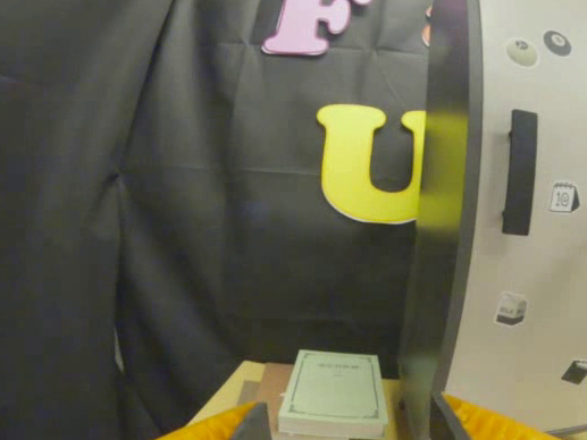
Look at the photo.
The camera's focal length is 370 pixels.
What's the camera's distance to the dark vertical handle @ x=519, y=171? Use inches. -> 12.5 in.
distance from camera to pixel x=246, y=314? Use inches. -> 35.3 in.
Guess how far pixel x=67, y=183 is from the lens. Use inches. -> 28.5 in.
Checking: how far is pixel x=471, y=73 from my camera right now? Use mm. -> 355 mm.
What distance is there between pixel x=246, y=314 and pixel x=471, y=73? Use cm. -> 78.8 cm.
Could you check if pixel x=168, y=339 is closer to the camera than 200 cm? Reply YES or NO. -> YES.
